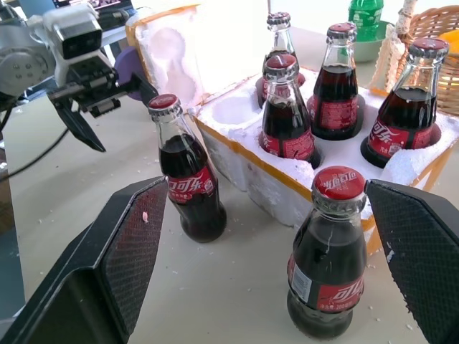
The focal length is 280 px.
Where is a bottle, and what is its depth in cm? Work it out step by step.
Pixel: (325, 268)
Edges: (293, 249), (366, 256)
Size in pixels = sqrt((366 - 293)**2 + (256 - 249)**2) = 73 px
True size ~ 4.6 cm
Depth = focal length * true size / size in pixels = 280 * 4.6 / 73 = 17.6 cm
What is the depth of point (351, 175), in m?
0.157
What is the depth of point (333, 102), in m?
0.299
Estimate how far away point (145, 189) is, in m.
0.083
